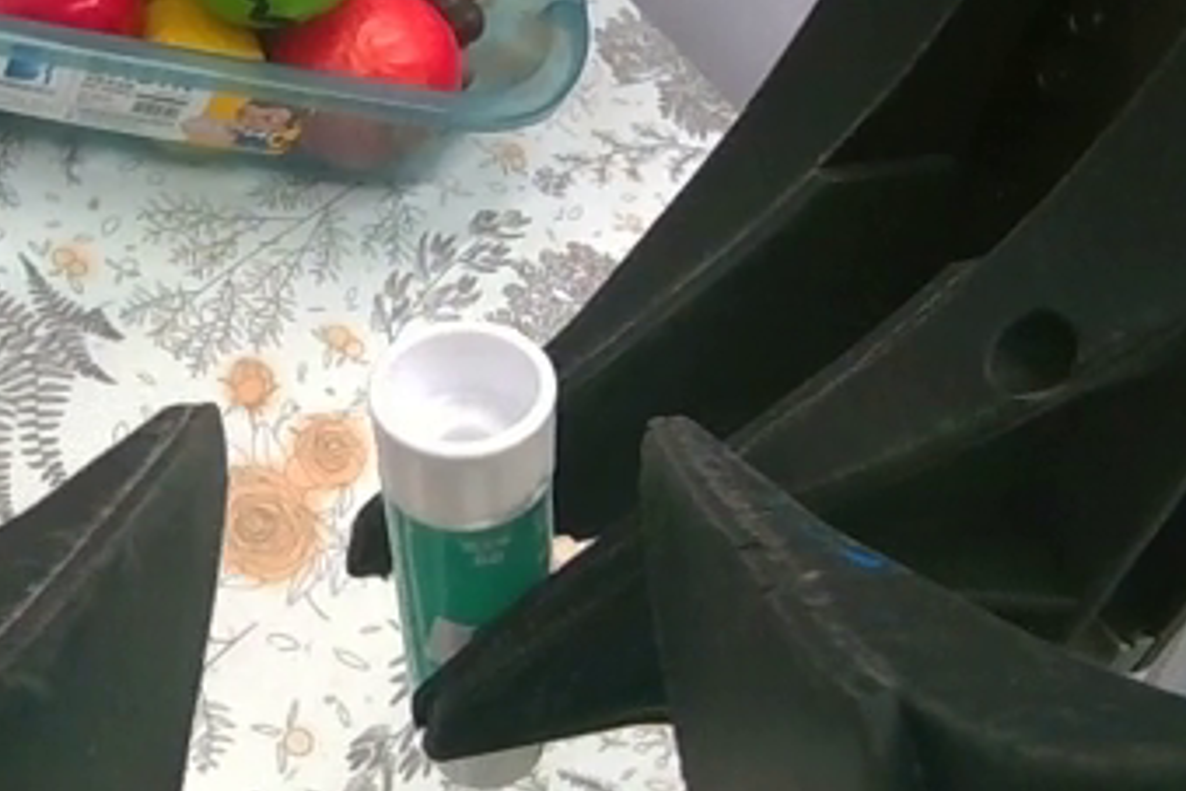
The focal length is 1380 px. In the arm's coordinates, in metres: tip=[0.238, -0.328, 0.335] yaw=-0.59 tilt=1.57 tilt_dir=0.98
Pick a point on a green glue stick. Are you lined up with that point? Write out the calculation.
Green glue stick: at (463, 390)
Where the gripper would land if lowered vertically: (428, 444)
Offset right in the picture: about 0.001 m
Offset up in the picture: about 0.004 m
Picture right, in the arm's axes = (cos(yaw), sin(yaw)) = (cos(-0.59), sin(-0.59)) = (0.831, -0.556)
Picture up, in the arm's axes = (-sin(yaw), cos(yaw)) = (0.556, 0.831)
Move = offset right * picture right + offset up * picture up = 0.001 * (0.831, -0.556) + 0.004 * (0.556, 0.831) = (0.003, 0.003) m
Target = tip + move = (0.238, -0.328) + (0.003, 0.003) = (0.241, -0.325) m
Length of the move = sqrt(0.003^2 + 0.003^2) = 0.004 m
Lined up (within 0.02 m)? 0.004 < 0.02, so yes
